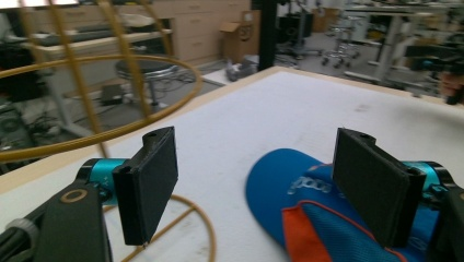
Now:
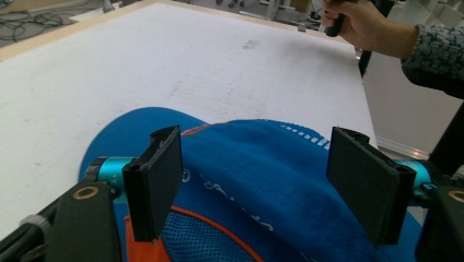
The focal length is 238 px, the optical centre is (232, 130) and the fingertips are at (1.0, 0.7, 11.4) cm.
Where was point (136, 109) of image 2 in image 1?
[276, 149]
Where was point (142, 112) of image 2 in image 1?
[280, 152]
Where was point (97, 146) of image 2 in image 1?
[257, 170]
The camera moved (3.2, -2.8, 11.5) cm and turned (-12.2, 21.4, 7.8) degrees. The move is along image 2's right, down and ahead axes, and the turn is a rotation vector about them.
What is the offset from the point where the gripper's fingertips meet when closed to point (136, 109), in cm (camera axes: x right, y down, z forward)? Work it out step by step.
In image 1: (276, 149)
Lens distortion: small
Without the rotation = (276, 149) rotated by (12.2, -21.4, -7.8) degrees = (185, 98)
Shift in x = 185 - 136 = 49 px
Pixels from centre = 185 - 232 = -47 px
Depth = (focal length * move right - pixels from centre * move ahead) / shift = (238 * 3.2 - (-47) * 11.5) / 49 = (761.6 - (-540.5)) / 49 = 1302.1 / 49 = 26.6 cm
Right of the camera = (x - centre x) * depth / focal length = (136 - 232) * 26.6 / 238 = -10.7 cm
Down from the camera = (y - centre y) * depth / focal length = (109 - 130) * 26.6 / 238 = -2.3 cm
From the fingertips = (right, down, depth) - fingertips = (-10.7, -2.3, 26.6) - (1.0, 0.7, 11.4) = (-11.7, -3.0, 15.2) cm
Between the fingers? no
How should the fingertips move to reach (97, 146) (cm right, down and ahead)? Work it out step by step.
In image 1: (257, 170)
Lens distortion: small
Without the rotation = (257, 170) rotated by (12.2, -21.4, -7.8) degrees = (168, 121)
Shift in x = 168 - 97 = 71 px
Pixels from centre = 168 - 232 = -64 px
Depth = (focal length * move right - pixels from centre * move ahead) / shift = (238 * 3.2 - (-64) * 11.5) / 71 = (761.6 - (-736)) / 71 = 1497.6 / 71 = 21.1 cm
Right of the camera = (x - centre x) * depth / focal length = (97 - 232) * 21.1 / 238 = -12.0 cm
Down from the camera = (y - centre y) * depth / focal length = (146 - 130) * 21.1 / 238 = 1.4 cm
From the fingertips = (right, down, depth) - fingertips = (-12.0, 1.4, 21.1) - (1.0, 0.7, 11.4) = (-13.0, 0.7, 9.7) cm
Between the fingers? no
